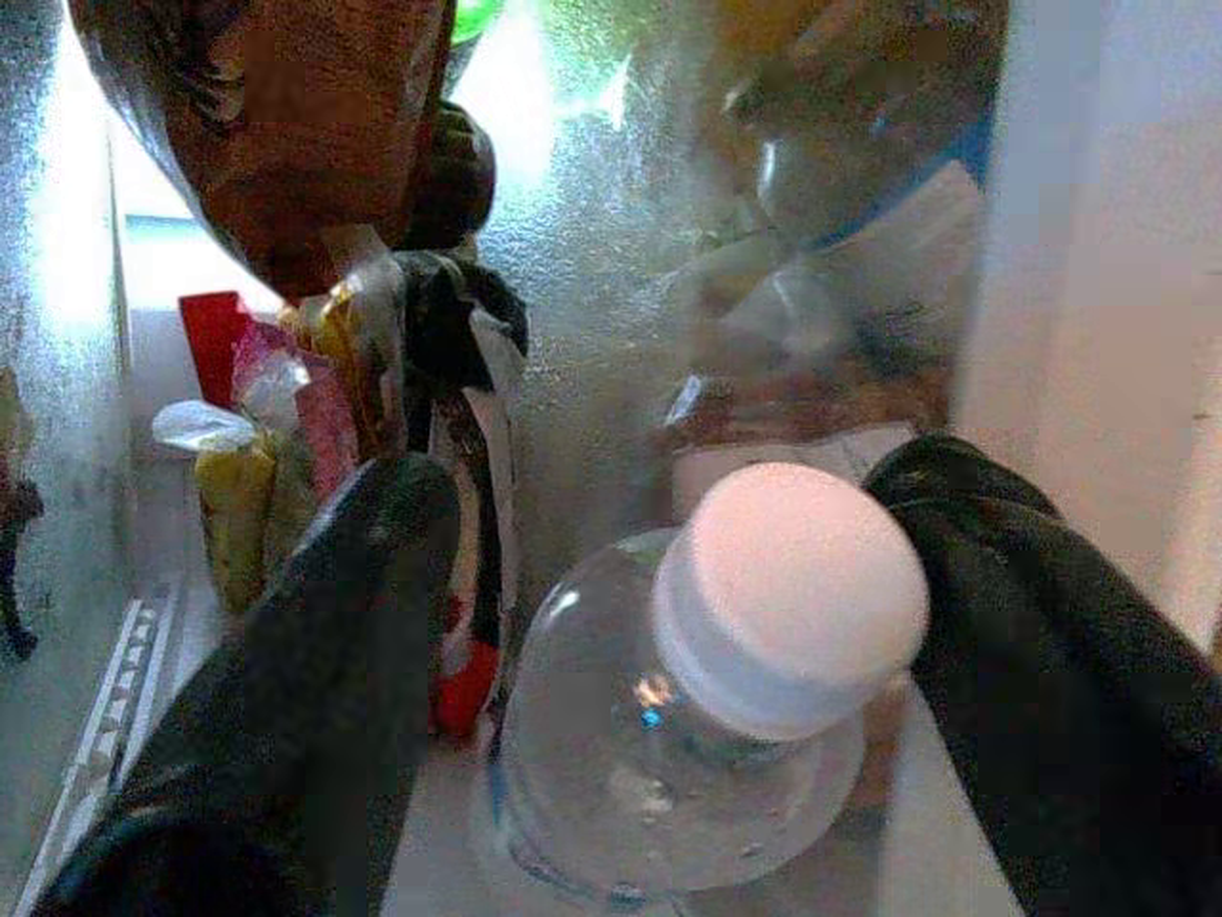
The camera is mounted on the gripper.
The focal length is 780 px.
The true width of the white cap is 3 cm.
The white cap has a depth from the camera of 8 cm.
